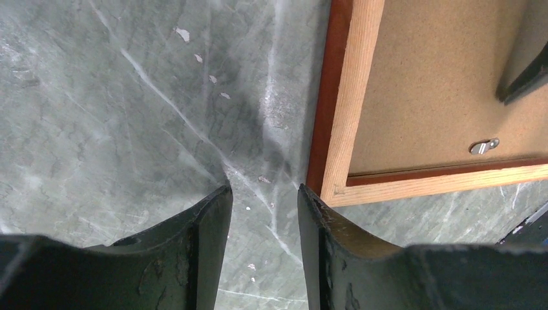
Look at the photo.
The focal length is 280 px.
Tell me if the point at <370, 175> is nearer to the camera than 200 millimetres. Answer yes or no.
Yes
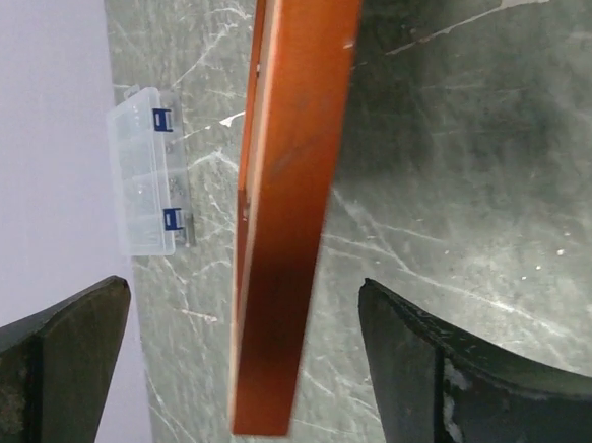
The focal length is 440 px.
Tell me if the point at <18, 183> is nearer to the camera than 990 millimetres. Answer yes or no.
Yes
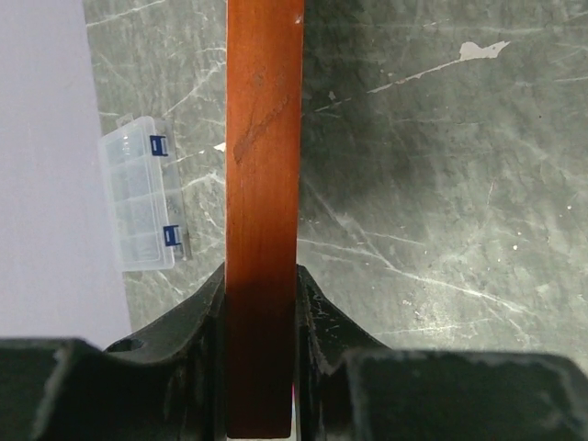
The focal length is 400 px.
Tell me if the point at <85, 39> is nearer to the camera than 1500 millimetres. Answer yes or no.
Yes
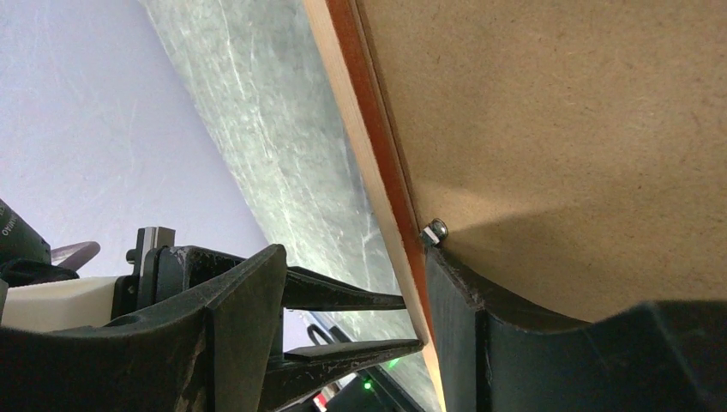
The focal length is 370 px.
Tell me if the point at <250, 182> is nearer to the camera than 300 millimetres. Answer yes or no.
No
